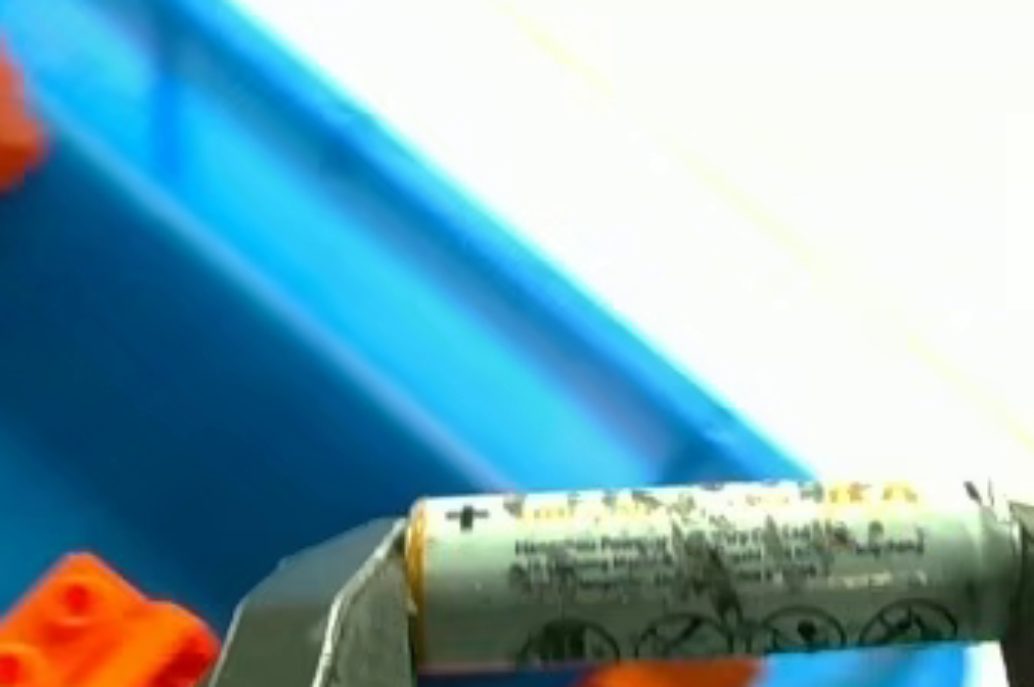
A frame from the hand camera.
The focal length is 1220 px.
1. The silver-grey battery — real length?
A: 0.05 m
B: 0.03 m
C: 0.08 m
A: 0.05 m
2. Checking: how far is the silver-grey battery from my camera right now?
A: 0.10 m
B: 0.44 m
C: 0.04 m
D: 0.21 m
A: 0.10 m
